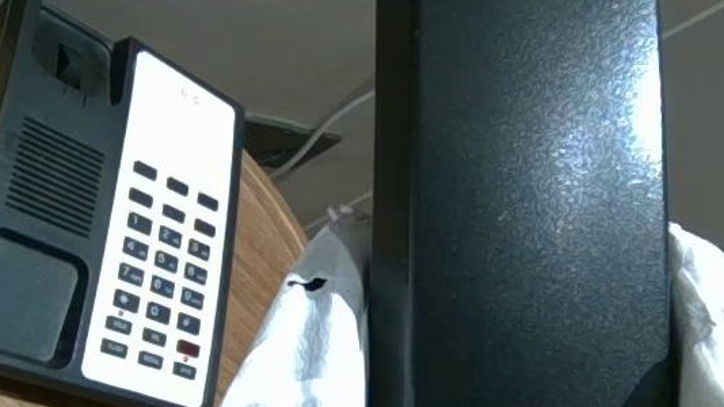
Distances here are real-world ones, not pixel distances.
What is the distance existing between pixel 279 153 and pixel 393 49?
0.931 metres

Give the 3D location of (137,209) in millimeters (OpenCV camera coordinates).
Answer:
(-122, 4, 499)

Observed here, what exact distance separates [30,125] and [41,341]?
4.36 inches

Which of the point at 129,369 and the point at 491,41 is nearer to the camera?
the point at 491,41

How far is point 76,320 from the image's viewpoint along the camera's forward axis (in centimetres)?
45.3

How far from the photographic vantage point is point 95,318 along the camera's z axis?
1.503 ft

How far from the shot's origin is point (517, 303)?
0.094 metres

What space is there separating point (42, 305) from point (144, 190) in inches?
3.59

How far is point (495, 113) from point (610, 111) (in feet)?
0.044

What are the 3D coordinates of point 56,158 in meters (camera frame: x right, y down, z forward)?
(-0.156, -0.022, 0.472)

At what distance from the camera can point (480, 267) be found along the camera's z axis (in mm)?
95

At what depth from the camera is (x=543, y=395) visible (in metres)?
0.091

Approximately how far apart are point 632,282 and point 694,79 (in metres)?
1.030

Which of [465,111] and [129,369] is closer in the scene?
[465,111]

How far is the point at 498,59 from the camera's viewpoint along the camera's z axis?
10.1 cm

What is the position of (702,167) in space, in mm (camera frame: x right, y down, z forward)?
(408, -43, 1027)

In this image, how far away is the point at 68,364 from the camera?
0.440 meters

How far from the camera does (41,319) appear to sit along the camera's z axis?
0.445m

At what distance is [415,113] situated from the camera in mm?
100

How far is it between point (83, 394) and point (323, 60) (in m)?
0.484
